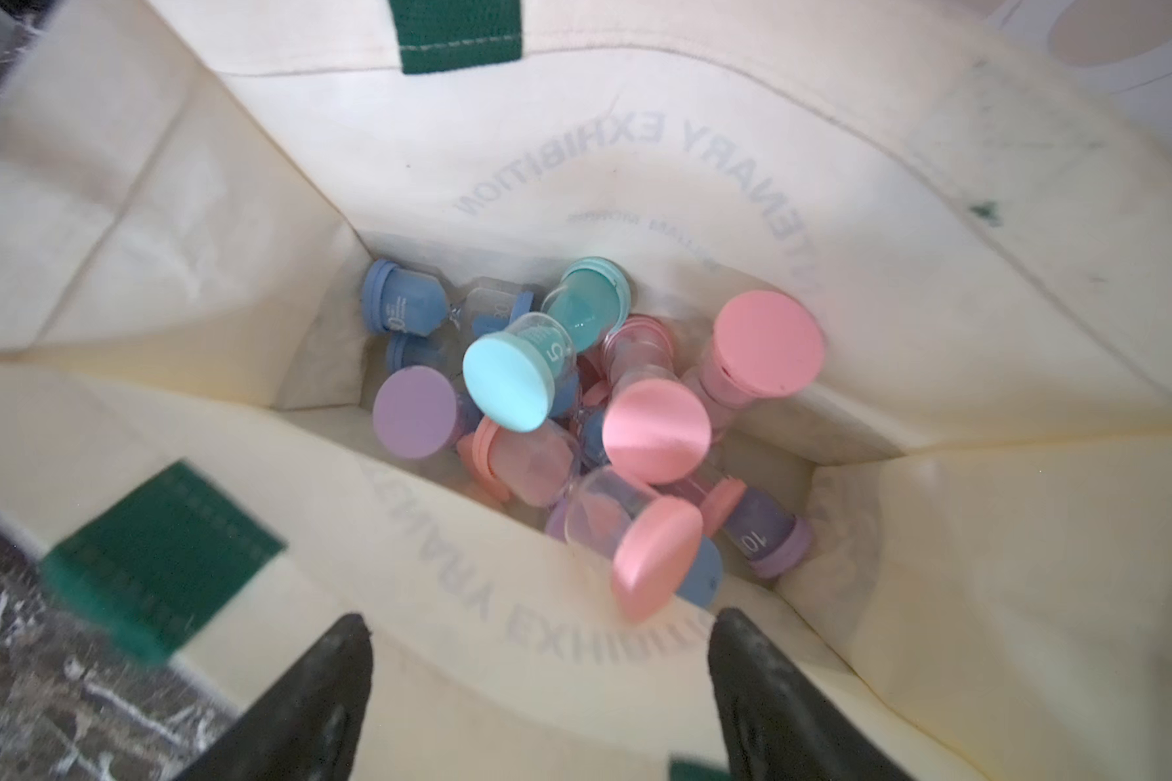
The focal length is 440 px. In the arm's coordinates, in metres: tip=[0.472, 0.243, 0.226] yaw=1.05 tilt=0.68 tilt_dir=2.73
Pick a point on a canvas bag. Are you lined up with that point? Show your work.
Canvas bag: at (850, 155)
Spot straight below the gripper: (556, 579)
Error right in the image ≈ 0.088 m
Error up in the image ≈ 0.118 m
Image right, in the arm's axes = (cos(yaw), sin(yaw)) = (cos(1.05), sin(1.05)) = (0.498, 0.867)
Image up, in the arm's axes = (-sin(yaw), cos(yaw)) = (-0.867, 0.498)
Move = error right * image right + error up * image up = 0.088 * (0.498, 0.867) + 0.118 * (-0.867, 0.498) = (-0.058, 0.135) m
New position = tip + move = (0.472, 0.243) + (-0.058, 0.135) = (0.414, 0.378) m
Distance to move = sqrt((-0.058)^2 + 0.135^2) = 0.147 m
Lined up (within 0.02 m)? 0.147 >= 0.02, so no
